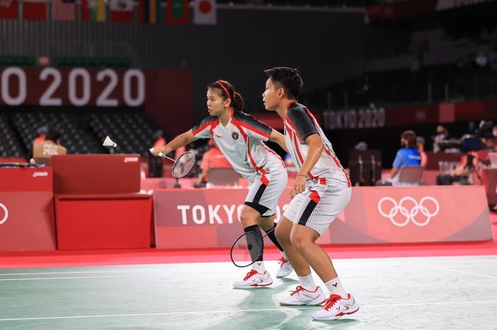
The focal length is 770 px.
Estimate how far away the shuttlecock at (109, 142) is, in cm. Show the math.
Edge pixels: (102, 144), (117, 144)
Real size ≈ 14.6 cm
Size in pixels = 117 - 102 = 15 px
Distance from the camera = focal length * real size / size in pixels = 770 * 14.6 / 15 = 749.5 cm
